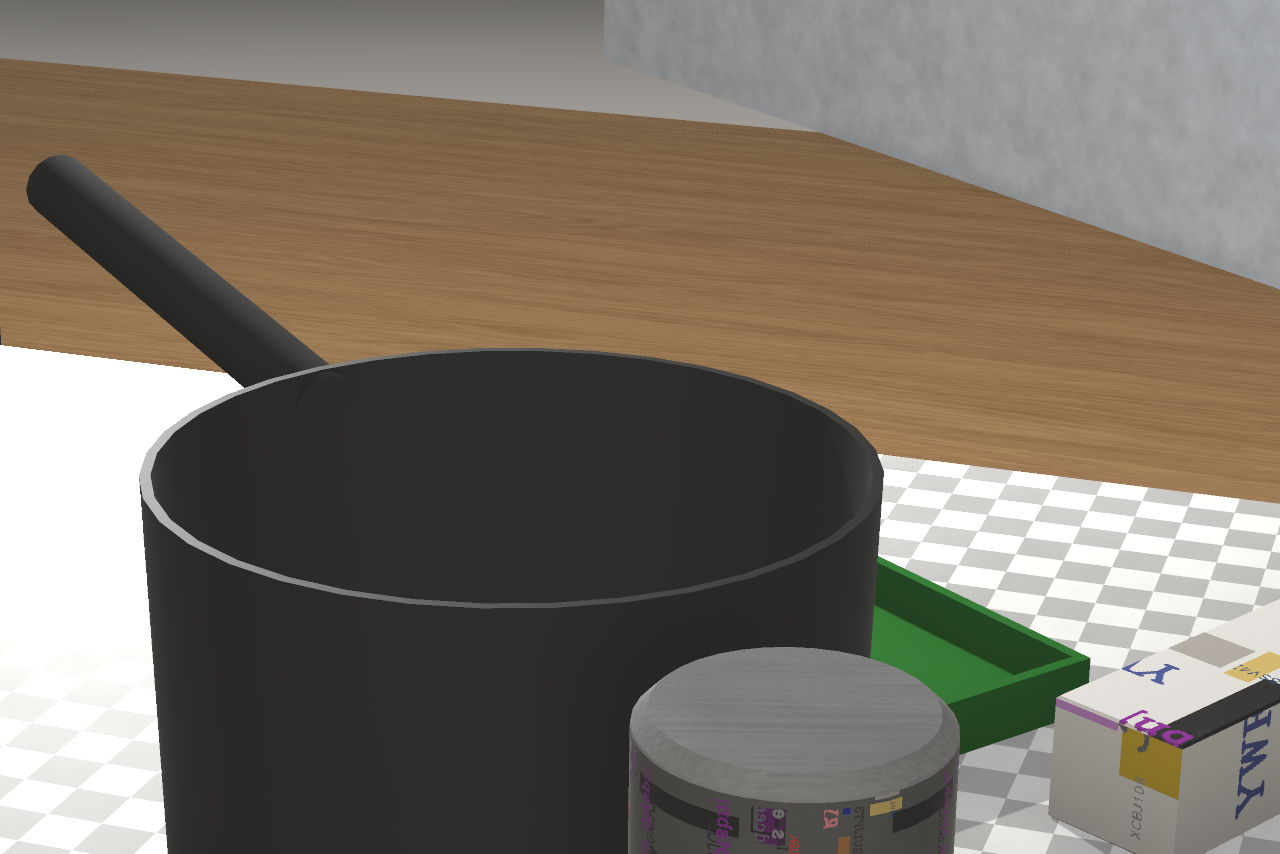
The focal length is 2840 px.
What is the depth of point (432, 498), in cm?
87.0
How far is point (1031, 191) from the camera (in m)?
5.109
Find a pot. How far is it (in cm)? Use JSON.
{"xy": [454, 518], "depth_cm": 87.4}
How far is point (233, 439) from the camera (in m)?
0.819
